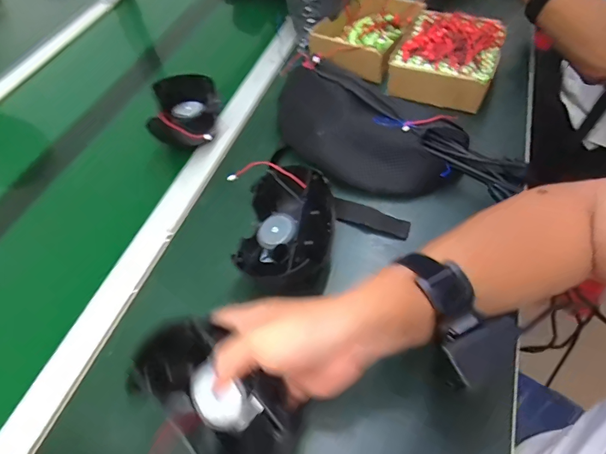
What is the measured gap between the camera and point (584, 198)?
0.334 meters

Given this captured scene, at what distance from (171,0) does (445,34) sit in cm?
91.9

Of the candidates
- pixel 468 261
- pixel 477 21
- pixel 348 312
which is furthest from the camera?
pixel 477 21

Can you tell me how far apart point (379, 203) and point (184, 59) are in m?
0.720

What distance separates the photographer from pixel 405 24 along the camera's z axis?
0.647 meters

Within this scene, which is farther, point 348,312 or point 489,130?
point 489,130

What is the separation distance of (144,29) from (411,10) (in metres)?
0.636

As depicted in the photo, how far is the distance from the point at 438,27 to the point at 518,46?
144mm

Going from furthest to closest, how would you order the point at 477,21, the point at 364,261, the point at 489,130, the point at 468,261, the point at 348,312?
the point at 477,21, the point at 489,130, the point at 364,261, the point at 468,261, the point at 348,312

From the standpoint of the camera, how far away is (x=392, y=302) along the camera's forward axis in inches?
12.04

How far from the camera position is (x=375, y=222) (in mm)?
492

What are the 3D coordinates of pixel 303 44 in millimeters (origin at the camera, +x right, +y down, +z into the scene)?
(1, -313, 711)

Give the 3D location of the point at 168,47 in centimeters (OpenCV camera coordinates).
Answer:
(-33.8, -45.2, 104.8)

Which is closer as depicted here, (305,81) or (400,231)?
(400,231)

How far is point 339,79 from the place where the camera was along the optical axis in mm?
535

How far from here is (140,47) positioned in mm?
961

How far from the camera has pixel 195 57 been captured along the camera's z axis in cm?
98.5

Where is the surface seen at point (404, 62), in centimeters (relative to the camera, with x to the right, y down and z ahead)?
(14.3, -23.3, 58.9)

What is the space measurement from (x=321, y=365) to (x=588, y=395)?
1.361 ft

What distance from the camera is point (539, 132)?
719mm

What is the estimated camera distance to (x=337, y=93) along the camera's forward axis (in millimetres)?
534

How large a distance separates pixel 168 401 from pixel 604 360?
487 mm

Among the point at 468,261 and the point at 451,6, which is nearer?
the point at 468,261
